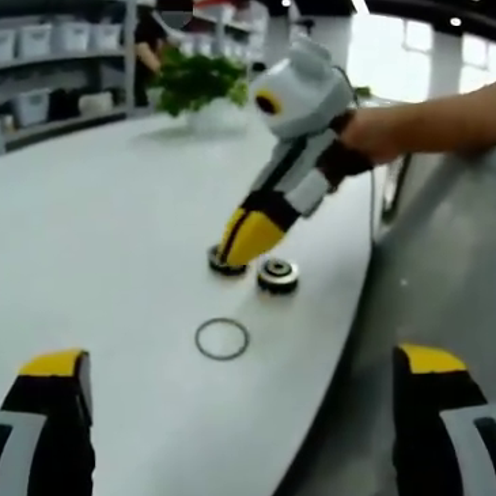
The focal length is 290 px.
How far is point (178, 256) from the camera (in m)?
0.33
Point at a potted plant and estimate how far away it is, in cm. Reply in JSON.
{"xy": [204, 87], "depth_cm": 82.7}
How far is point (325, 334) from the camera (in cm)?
23.2
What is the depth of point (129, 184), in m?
0.53
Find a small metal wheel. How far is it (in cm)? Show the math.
Position in the image: (279, 275)
Endpoints: (257, 276), (298, 276)
Size in the image = 298 - 257 = 41 px
Physical size: about 4.0 cm
Depth = focal length * physical size / size in the image = 290 * 4.0 / 41 = 28.3 cm
